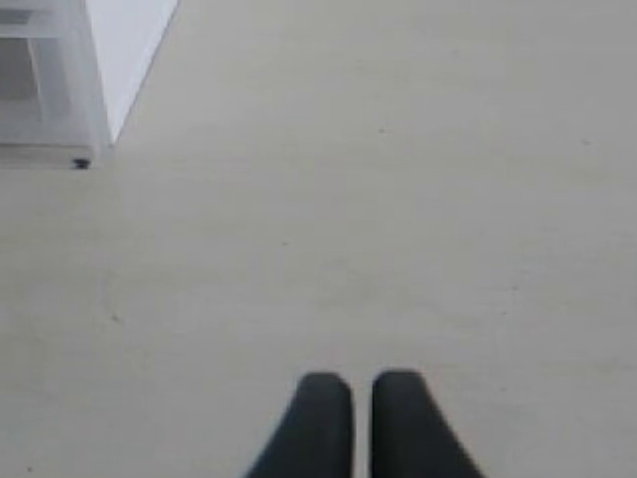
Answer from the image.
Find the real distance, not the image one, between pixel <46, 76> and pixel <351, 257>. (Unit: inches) 6.7
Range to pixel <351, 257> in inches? 16.6
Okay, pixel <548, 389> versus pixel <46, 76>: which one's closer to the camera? pixel <548, 389>
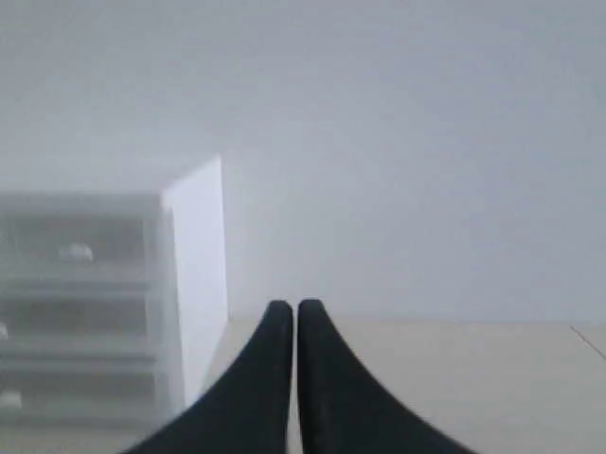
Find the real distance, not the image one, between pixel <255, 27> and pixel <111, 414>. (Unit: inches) 19.2
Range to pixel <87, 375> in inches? 19.0
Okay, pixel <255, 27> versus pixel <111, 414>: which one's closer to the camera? pixel <111, 414>
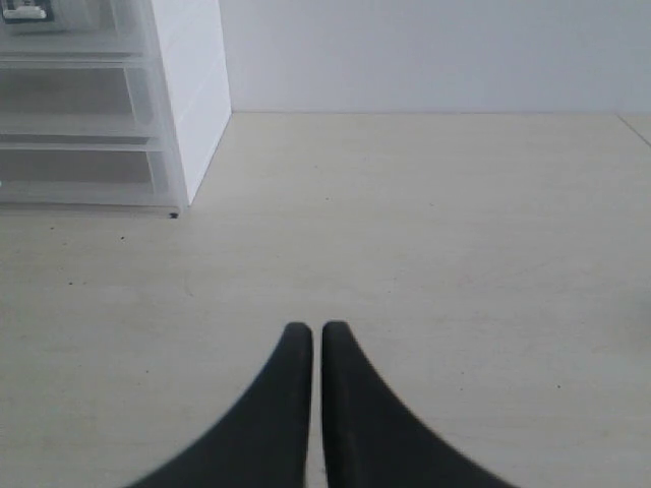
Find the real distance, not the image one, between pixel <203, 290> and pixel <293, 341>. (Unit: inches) 12.0
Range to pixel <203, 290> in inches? 15.5
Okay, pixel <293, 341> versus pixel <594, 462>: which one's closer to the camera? pixel <293, 341>
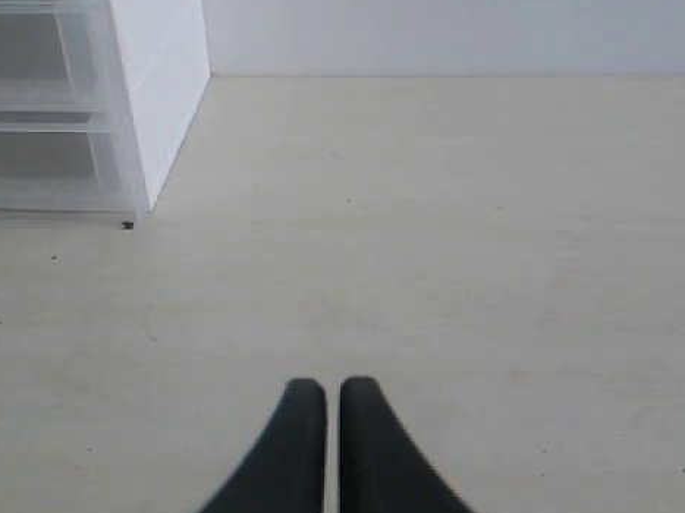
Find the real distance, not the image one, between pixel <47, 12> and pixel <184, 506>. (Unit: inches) 10.8
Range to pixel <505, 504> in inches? 12.2
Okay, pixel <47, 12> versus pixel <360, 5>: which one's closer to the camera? pixel <47, 12>
